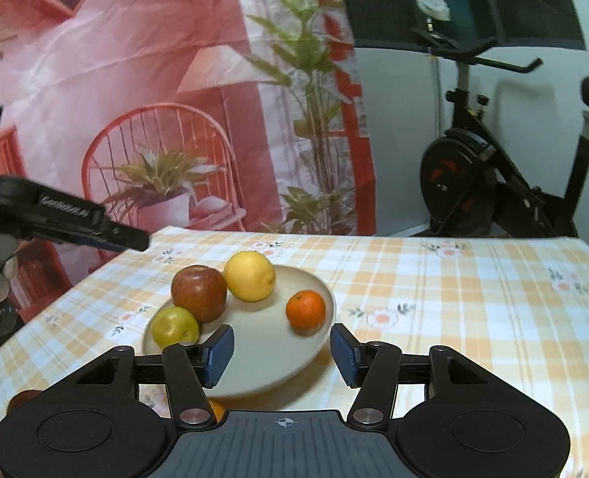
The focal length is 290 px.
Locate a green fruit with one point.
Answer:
(174, 327)

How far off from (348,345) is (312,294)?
0.554ft

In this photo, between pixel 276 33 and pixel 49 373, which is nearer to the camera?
pixel 49 373

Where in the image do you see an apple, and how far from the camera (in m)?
(199, 287), 0.283 m

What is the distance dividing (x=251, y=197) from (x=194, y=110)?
0.977ft

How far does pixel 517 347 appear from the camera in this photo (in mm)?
193

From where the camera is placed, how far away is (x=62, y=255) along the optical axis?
582 millimetres

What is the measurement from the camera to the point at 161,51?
0.581 metres

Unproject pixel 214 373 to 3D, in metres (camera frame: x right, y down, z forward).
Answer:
(-0.029, 0.048, 0.096)

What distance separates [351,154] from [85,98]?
2.706 feet

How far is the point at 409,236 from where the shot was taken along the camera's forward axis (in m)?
1.484

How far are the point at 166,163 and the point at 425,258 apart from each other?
628 mm

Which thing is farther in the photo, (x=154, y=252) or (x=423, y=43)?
(x=423, y=43)

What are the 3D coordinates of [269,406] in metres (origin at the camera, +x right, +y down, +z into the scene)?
(-0.019, 0.129, 0.201)

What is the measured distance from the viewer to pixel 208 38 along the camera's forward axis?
2.062 feet

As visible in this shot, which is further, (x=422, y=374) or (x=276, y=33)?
(x=276, y=33)

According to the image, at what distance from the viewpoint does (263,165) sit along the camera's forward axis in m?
0.827

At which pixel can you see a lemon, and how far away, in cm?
(249, 275), 30.7 cm

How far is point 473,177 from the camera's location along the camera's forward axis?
1031 millimetres

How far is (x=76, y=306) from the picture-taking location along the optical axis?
1.275ft

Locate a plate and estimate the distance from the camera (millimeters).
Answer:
(256, 360), 246 millimeters
